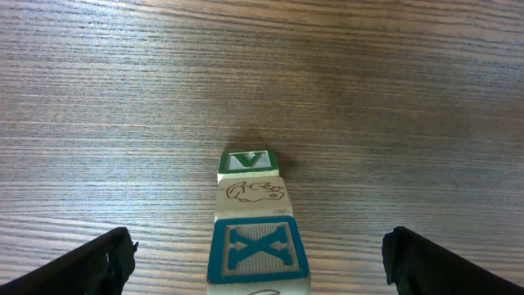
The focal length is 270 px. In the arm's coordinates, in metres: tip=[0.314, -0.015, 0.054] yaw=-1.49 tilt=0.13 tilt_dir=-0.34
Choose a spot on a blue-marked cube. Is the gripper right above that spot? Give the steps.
Blue-marked cube: pixel (257, 256)
Where the gripper would land: (260, 241)
Error right in the image ≈ -0.002 m
Error up in the image ≈ 0.006 m, after correcting for the viewing angle (in raw pixels, the point is below the landing spot)
Image right, in the arm's axes = (cos(yaw), sin(yaw)) = (cos(-1.49), sin(-1.49)) = (0.081, -0.997)
Image up, in the arm's axes = (-sin(yaw), cos(yaw)) = (0.997, 0.081)
Move = error right · image right + error up · image up = -0.002 · (0.081, -0.997) + 0.006 · (0.997, 0.081) = (0.006, 0.002) m
New position = tip + move = (0.314, -0.015) + (0.006, 0.002) = (0.320, -0.013) m
Distance to move = √(0.006² + 0.002²) = 0.006 m
Lined up (within 0.02 m)? 0.006 < 0.02, so yes
